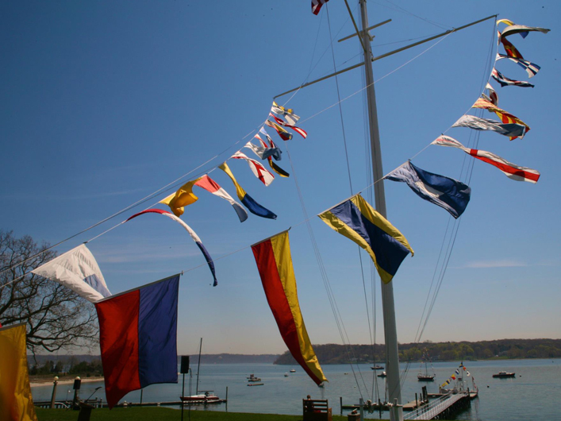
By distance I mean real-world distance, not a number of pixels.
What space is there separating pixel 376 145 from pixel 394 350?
4.72m

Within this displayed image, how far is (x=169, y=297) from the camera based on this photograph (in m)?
6.25

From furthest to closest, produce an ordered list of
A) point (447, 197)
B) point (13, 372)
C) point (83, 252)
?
1. point (447, 197)
2. point (83, 252)
3. point (13, 372)

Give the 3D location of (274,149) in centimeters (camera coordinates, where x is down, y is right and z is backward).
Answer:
(-139, -13, -928)

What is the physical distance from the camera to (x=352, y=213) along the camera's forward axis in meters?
7.72

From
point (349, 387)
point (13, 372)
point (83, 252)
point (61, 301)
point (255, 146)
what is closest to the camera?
point (13, 372)

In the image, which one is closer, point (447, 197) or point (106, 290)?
point (106, 290)

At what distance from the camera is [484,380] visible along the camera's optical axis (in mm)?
79705

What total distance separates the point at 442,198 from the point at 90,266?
658cm

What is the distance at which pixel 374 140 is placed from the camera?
9966mm

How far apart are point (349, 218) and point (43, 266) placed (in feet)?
16.7

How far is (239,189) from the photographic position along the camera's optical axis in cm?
833

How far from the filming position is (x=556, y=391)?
2231 inches

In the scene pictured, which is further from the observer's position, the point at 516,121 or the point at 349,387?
the point at 349,387

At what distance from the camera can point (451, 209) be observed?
26.0 feet

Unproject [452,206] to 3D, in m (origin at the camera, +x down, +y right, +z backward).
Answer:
(-0.09, 3.39, -7.98)

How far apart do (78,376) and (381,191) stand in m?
20.0

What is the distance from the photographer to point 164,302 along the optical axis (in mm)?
6193

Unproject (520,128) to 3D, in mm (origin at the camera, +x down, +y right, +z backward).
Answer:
(-1836, 5359, -9056)

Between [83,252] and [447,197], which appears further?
[447,197]

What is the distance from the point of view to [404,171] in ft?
28.0

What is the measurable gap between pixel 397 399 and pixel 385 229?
3.59 meters

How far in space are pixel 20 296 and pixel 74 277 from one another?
21.9 m
